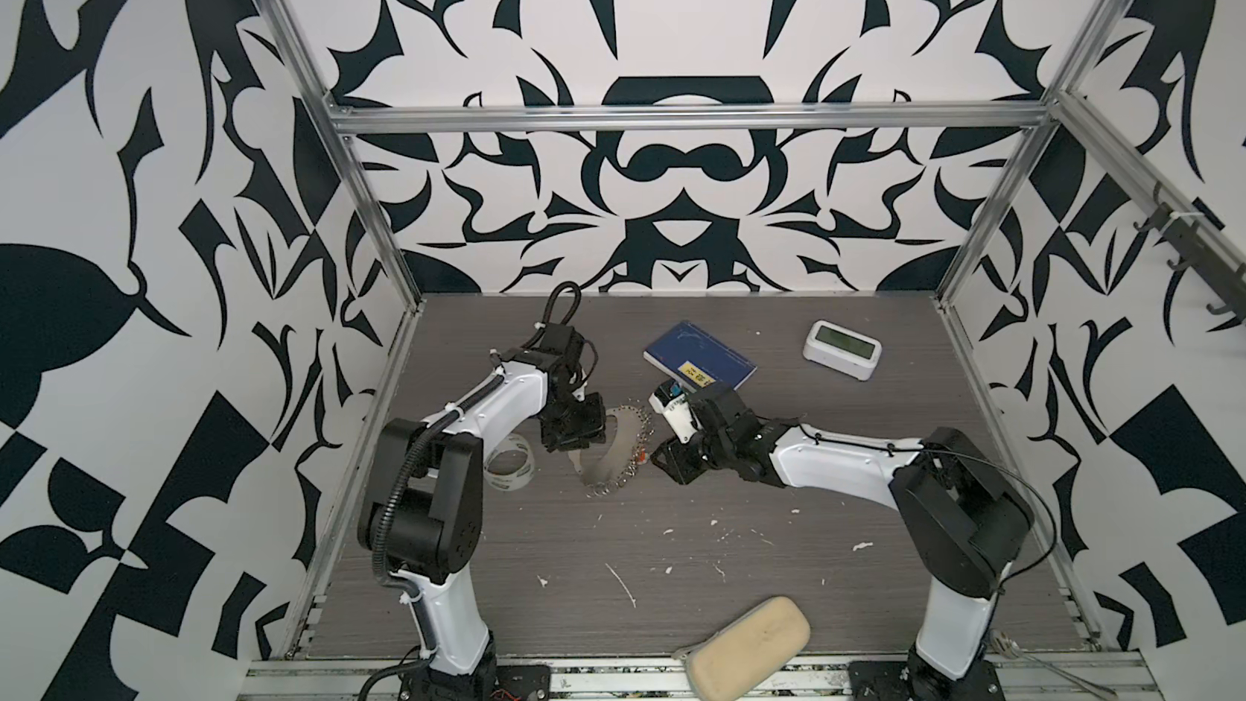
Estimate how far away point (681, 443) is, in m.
0.830
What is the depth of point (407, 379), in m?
1.112
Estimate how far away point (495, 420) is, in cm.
58.8
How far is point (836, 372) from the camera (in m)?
1.095
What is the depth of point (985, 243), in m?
1.132
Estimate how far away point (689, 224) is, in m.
1.133
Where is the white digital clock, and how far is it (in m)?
(856, 354), 1.072 m
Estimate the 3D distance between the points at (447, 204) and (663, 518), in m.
0.715
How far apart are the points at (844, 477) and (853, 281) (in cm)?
75.7
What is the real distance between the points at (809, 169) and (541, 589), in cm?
85.8
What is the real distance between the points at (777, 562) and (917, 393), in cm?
46.4
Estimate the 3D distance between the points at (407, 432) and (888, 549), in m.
0.734
